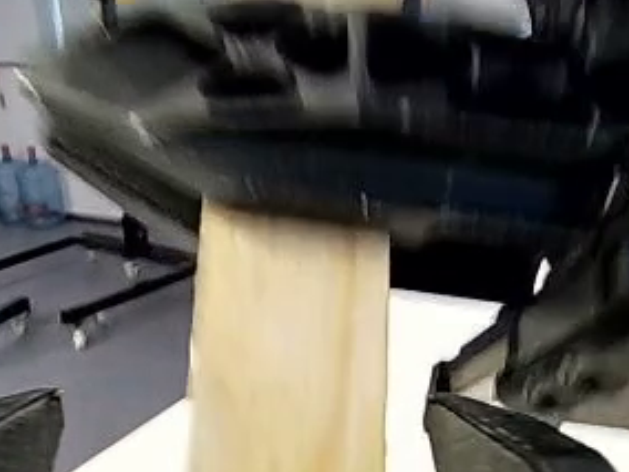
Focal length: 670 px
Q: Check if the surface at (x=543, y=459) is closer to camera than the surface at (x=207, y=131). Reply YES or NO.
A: YES.
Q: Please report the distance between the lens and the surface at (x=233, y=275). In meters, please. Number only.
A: 0.100
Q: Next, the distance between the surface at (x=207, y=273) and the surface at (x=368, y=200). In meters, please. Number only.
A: 0.027
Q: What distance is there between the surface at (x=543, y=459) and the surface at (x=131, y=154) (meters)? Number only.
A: 0.074
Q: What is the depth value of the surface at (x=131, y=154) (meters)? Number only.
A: 0.107
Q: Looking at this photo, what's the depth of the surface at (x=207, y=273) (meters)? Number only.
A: 0.101
